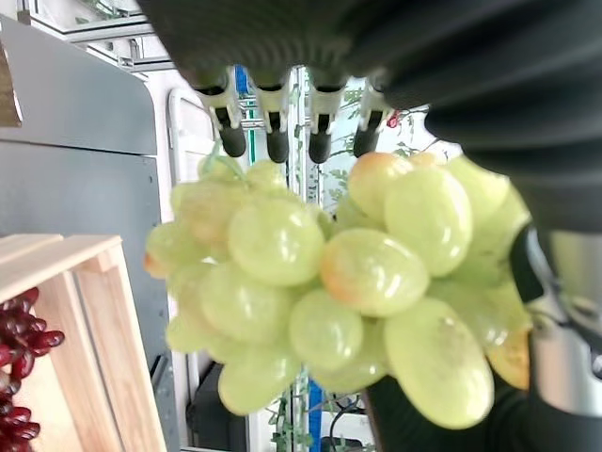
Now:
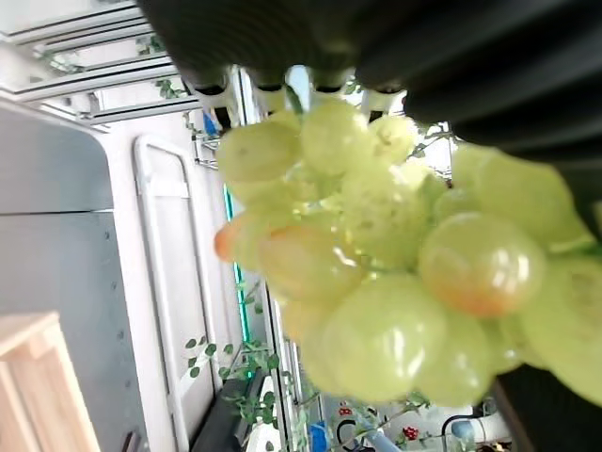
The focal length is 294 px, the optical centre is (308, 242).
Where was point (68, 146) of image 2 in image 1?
[119, 89]
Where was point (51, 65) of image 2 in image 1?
[96, 7]
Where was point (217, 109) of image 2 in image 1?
on the gripper
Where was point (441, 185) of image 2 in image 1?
moved
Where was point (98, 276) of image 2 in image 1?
[141, 215]
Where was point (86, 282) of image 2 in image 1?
[130, 219]
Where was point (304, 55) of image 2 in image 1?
on the gripper
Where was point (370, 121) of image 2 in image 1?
on the gripper
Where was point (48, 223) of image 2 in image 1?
[101, 161]
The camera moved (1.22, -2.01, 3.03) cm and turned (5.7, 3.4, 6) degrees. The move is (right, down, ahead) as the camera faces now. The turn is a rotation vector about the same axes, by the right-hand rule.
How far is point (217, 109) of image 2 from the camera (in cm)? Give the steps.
Match in image 1: it moves with the camera, so can't triangulate
Estimated depth ~ 10.8 cm
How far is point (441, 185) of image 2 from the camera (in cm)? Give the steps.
Match in image 1: it moved, so can't triangulate
Estimated depth ~ 9.0 cm
